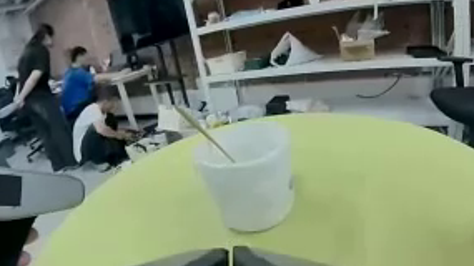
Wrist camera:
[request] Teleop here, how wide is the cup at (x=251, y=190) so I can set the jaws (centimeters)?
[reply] Around 8.7 centimeters, I'd say.
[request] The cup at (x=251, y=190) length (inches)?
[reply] around 5.1 inches
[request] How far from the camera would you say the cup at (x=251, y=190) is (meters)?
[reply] 0.237 meters or so.
